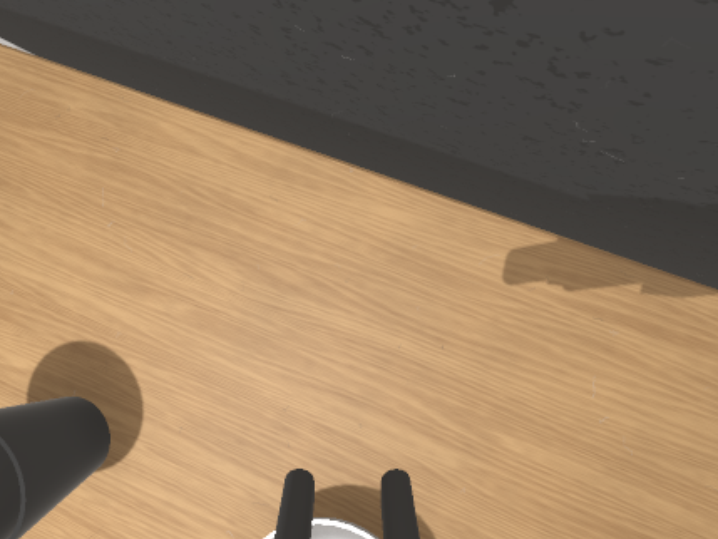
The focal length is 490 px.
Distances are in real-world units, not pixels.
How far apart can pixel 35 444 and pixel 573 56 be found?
333 millimetres

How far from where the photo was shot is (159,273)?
1.117 feet

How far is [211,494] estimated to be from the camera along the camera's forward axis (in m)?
0.34

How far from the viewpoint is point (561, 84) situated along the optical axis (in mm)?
179

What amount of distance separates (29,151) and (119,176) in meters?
0.08

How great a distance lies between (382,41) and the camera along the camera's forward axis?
0.652 feet

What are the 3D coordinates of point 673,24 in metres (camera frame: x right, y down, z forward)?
(0.079, -0.062, 0.122)

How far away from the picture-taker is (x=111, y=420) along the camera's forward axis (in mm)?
350

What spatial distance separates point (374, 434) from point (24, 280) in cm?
28.0

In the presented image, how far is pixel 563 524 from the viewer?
29.8cm

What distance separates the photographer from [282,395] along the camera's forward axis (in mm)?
327

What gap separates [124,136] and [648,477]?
40.5 cm

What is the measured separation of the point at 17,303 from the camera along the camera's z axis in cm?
36.1

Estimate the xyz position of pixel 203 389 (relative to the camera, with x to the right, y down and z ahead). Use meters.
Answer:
(-0.108, 0.083, 0.337)

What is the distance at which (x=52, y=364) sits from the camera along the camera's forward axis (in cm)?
35.7

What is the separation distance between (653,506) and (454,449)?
119 mm

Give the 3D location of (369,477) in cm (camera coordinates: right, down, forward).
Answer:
(0.6, 13.7, 31.8)
